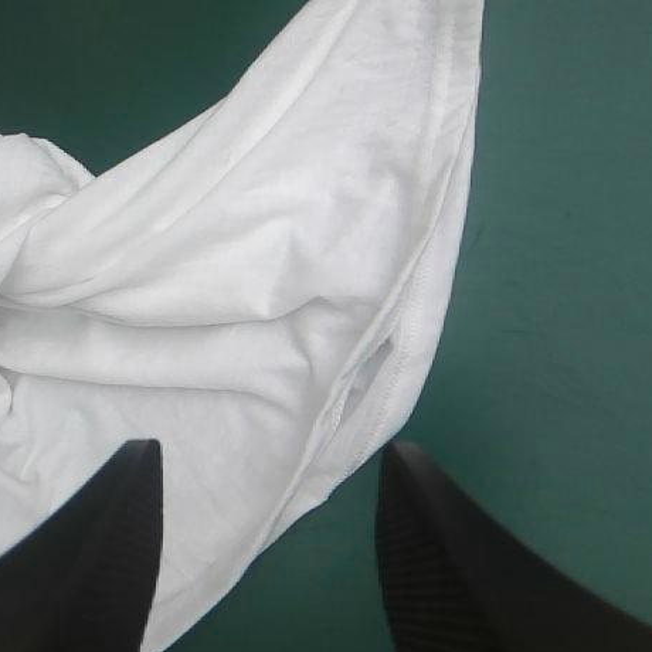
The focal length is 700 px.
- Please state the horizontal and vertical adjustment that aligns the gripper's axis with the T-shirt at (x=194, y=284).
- You'd move 3.0 cm left and 2.1 cm down.
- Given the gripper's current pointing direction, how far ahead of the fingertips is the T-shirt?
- 17.3 cm along the approach axis.
